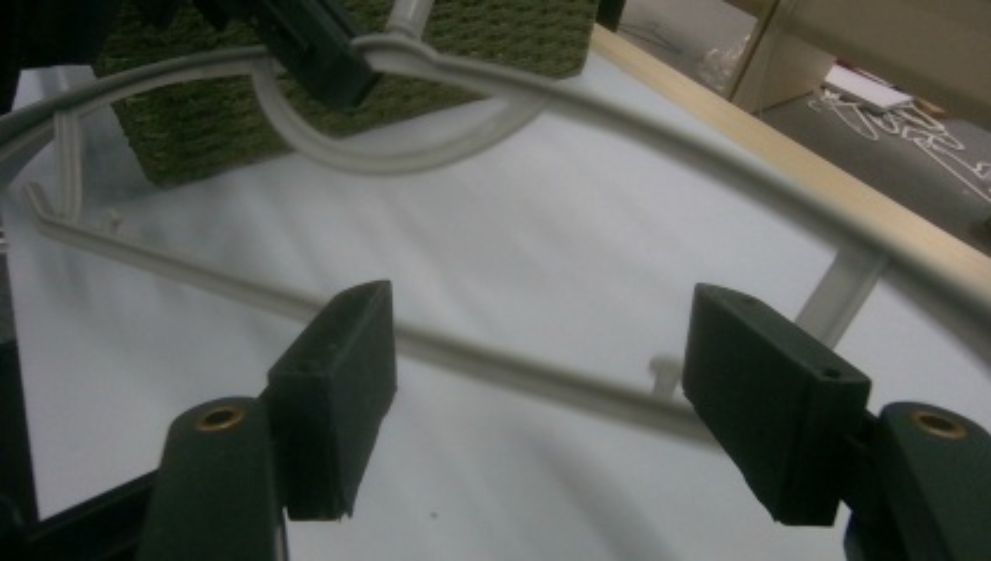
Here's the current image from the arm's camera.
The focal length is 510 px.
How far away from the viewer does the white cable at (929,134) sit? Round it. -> Approx. 186 cm
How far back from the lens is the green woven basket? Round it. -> Approx. 31 cm
